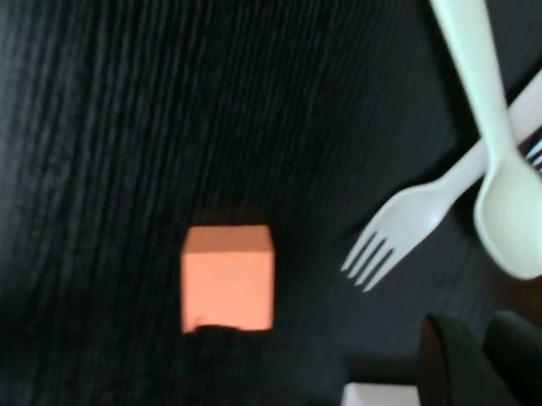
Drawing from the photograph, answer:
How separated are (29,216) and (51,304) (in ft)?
0.142

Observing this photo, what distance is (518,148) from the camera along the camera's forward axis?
0.782ft

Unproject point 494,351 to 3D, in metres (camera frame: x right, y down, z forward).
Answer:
(0.049, 0.030, 0.112)

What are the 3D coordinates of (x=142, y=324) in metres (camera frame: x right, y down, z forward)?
(-0.061, 0.053, 0.248)

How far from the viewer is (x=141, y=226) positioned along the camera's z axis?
23.3 centimetres

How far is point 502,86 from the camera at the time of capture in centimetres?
21.0

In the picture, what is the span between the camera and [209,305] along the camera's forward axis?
210 mm

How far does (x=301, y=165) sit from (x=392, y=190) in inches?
1.75

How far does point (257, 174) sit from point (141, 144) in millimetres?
52

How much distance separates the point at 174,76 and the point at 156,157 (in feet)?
0.117

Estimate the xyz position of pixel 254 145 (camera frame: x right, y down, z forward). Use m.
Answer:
(-0.007, -0.030, 0.227)

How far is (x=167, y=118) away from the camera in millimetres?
220

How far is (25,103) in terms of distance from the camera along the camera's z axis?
0.215 m

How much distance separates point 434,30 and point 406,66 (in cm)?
1.8

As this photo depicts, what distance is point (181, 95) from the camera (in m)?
0.218

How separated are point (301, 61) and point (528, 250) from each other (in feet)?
0.457

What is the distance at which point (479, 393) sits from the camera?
0.273ft

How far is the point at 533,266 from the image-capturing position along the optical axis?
24.8cm
